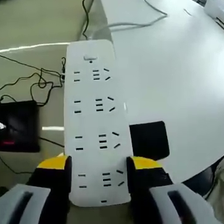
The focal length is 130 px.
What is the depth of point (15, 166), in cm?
70.6
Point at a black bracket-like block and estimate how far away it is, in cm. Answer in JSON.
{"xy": [149, 140], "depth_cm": 14.6}
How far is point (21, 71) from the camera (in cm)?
103.5
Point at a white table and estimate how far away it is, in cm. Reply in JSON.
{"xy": [193, 73], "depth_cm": 22.0}
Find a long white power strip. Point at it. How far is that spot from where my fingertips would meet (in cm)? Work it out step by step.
Where the fingertips would meet: at (94, 147), depth ≈ 12.4 cm
Long white power strip: at (97, 122), depth ≈ 13.9 cm
Forward = object depth - fingertip depth = 13.9 - 12.4 = 1.5 cm
Right of the fingertips ≈ 0.3 cm
Down from the fingertips ≈ -2.3 cm
Straight-line distance = √(forward² + right² + down²) = √(1.5² + 0.3² + (-2.3)²) = 2.8 cm
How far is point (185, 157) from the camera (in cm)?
14.3
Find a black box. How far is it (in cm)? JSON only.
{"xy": [12, 126], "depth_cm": 75.9}
